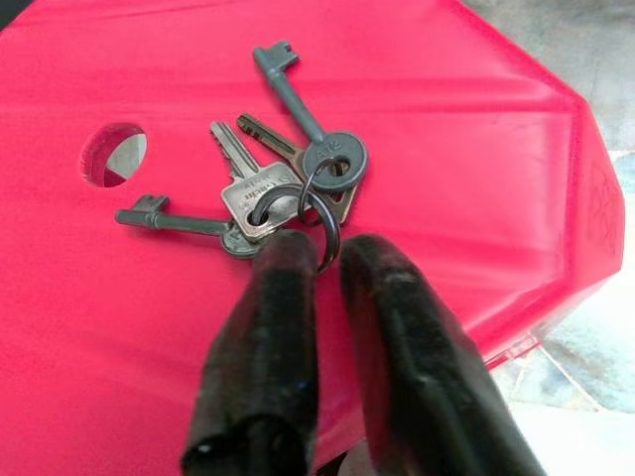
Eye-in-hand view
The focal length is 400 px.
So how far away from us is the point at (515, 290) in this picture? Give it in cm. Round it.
11
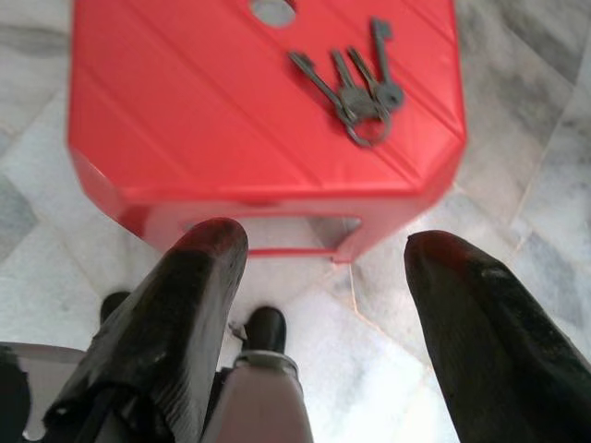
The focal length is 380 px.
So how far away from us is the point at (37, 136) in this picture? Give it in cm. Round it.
67
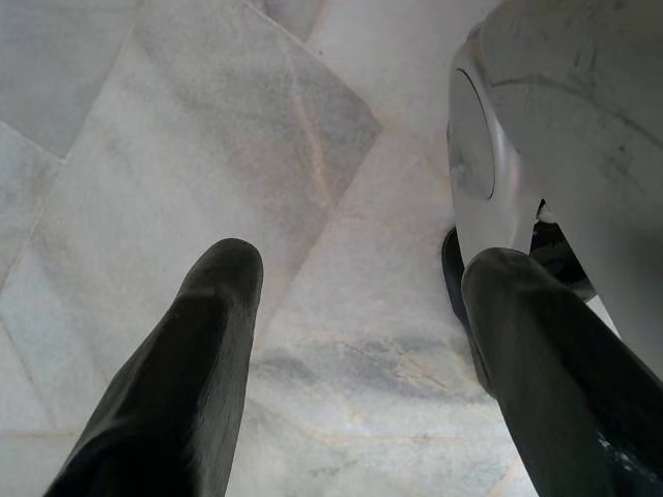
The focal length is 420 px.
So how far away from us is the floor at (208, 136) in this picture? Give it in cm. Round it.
54
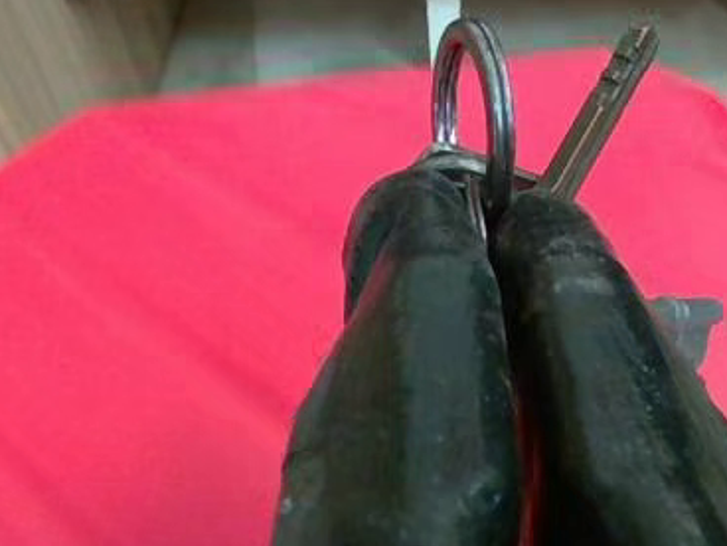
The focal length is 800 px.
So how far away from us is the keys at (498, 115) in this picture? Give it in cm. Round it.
10
